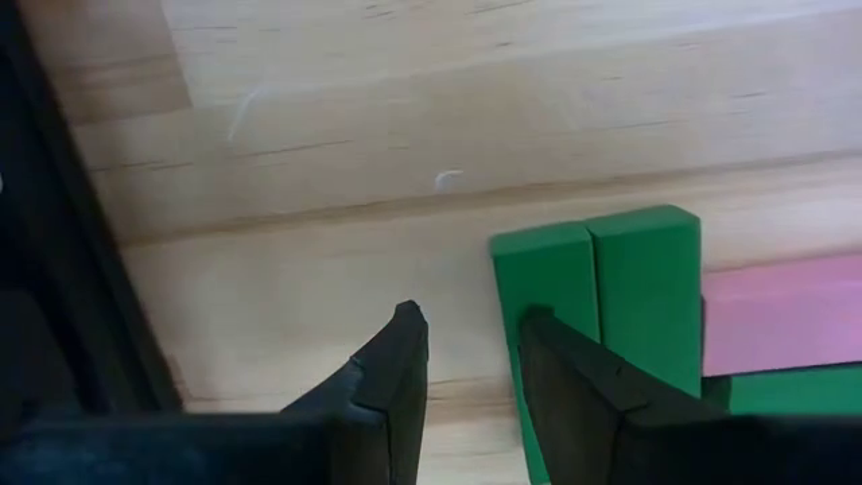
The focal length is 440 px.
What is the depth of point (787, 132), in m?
0.104
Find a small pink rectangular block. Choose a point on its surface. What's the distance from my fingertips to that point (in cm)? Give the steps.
Where the fingertips would meet: pixel (475, 322), depth ≈ 11.0 cm
Small pink rectangular block: pixel (783, 310), depth ≈ 10.5 cm
Forward = object depth - fingertip depth = 10.5 - 11.0 = -0.5 cm
Right of the fingertips ≈ 7.5 cm
Down from the fingertips ≈ -0.3 cm
Straight-line distance = √(forward² + right² + down²) = √((-0.5)² + 7.5² + (-0.3)²) = 7.5 cm
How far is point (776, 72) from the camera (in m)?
0.100
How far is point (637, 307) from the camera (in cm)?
10.7
